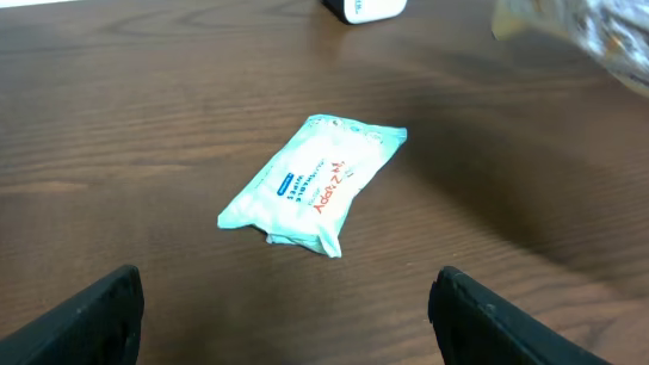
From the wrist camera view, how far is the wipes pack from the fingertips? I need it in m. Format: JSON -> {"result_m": 0.150}
